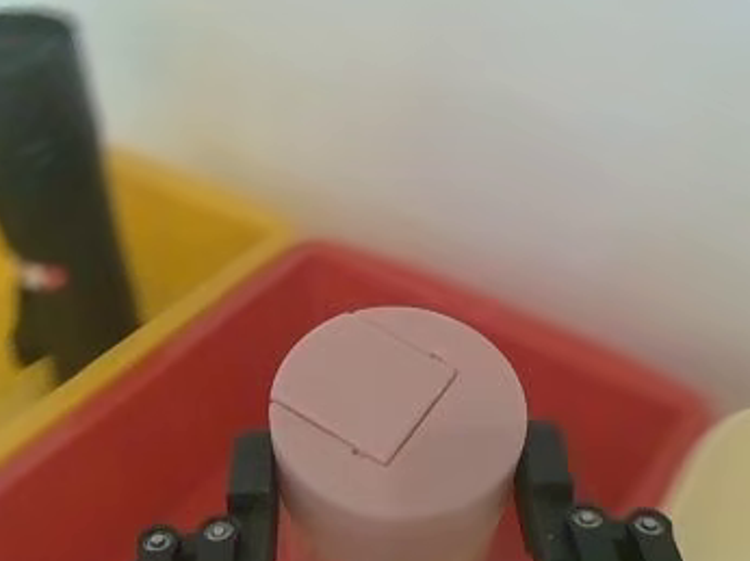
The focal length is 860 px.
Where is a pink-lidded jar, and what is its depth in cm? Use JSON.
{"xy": [395, 406], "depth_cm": 16.1}
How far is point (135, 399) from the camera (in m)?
0.296
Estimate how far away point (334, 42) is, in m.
0.342
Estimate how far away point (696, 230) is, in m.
0.290
